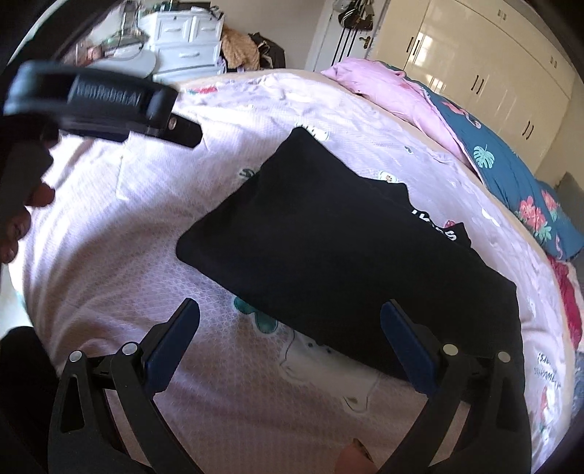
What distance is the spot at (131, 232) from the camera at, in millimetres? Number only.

158

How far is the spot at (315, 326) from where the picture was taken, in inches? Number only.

6

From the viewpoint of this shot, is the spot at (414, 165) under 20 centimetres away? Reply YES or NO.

NO

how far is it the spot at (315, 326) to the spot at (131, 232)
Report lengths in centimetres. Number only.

17

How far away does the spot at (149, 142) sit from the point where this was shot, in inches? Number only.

10

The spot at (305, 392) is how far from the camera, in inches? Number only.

5

